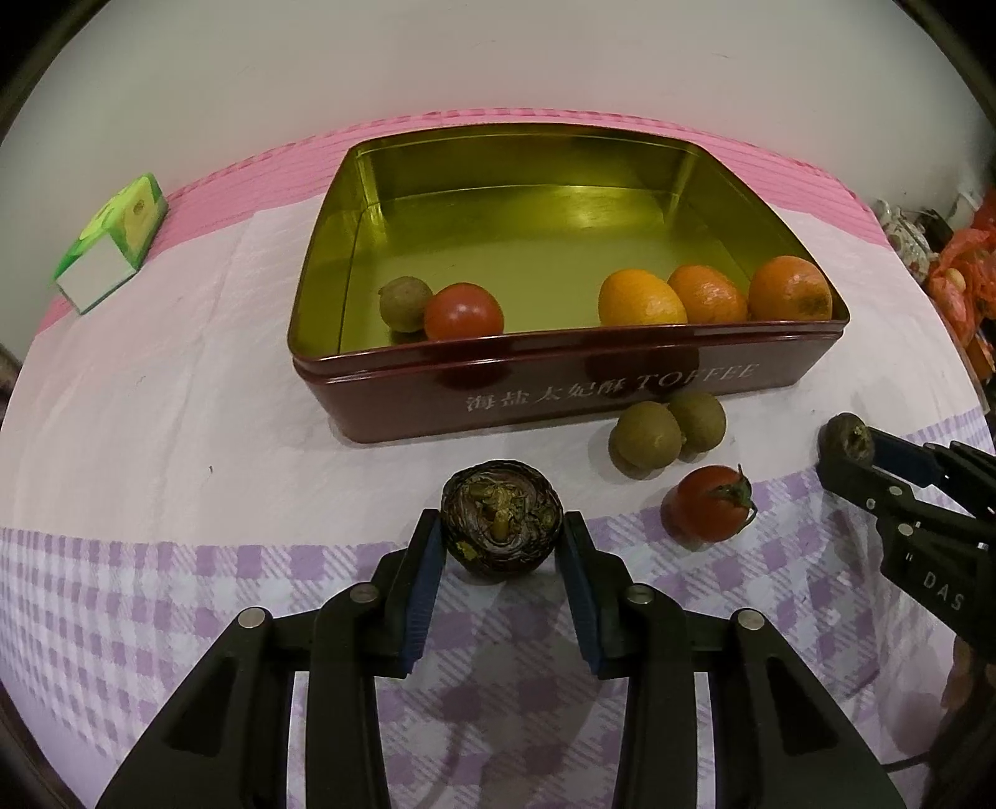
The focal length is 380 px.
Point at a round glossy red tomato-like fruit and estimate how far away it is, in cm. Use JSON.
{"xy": [461, 310], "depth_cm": 13.9}
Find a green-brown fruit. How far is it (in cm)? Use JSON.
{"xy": [406, 296], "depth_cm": 14.9}
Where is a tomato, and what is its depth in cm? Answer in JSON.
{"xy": [710, 506], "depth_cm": 10.9}
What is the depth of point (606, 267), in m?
0.19
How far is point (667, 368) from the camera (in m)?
0.13
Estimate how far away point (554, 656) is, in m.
0.11
